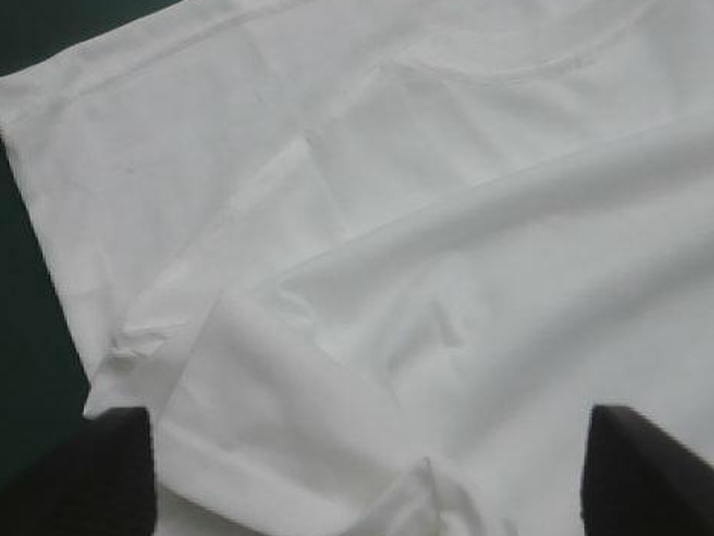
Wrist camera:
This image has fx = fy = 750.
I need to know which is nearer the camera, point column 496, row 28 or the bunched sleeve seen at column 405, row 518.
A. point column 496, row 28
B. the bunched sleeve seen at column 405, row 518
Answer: B
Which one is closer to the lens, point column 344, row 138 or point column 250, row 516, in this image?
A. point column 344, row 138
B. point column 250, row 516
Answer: B
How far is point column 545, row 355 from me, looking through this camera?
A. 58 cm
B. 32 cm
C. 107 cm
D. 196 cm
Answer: B
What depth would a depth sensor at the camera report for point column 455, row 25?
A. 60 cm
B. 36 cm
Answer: B
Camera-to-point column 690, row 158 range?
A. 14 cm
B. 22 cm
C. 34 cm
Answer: C
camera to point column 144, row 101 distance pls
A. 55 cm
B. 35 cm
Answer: B
